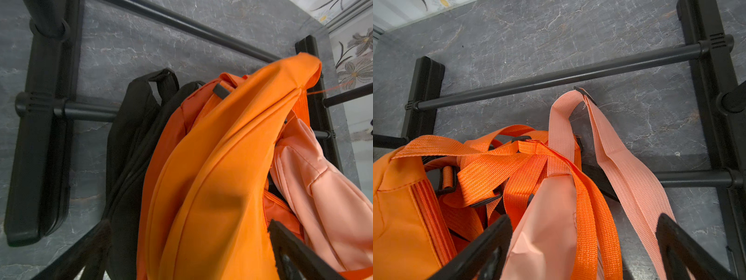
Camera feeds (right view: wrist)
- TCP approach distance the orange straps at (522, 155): 4in.
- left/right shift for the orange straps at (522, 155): 3in to the left.
